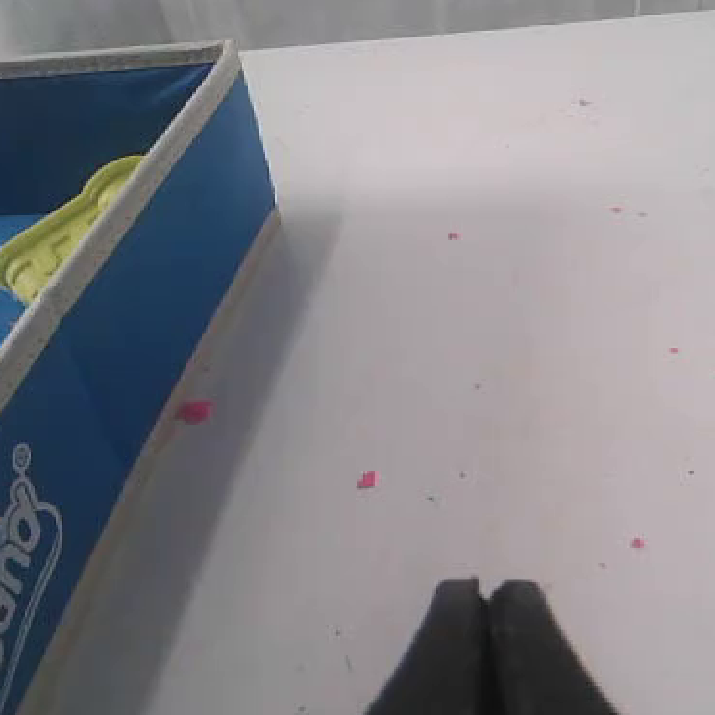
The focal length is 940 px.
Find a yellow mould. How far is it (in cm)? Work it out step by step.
Location: (56, 233)
Edge pixels: (2, 290), (114, 160)
Apparent size = √((114 − 2)² + (290 − 160)²) = 172 px
Actual size ≈ 7.1 cm
Distance from the camera = focal length × actual size / apparent size = 940 × 7.1 / 172 = 38.8 cm
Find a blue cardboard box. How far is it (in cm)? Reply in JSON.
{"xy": [97, 429], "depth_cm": 27.9}
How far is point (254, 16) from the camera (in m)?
0.680
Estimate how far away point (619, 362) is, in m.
0.345
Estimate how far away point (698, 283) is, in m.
0.380
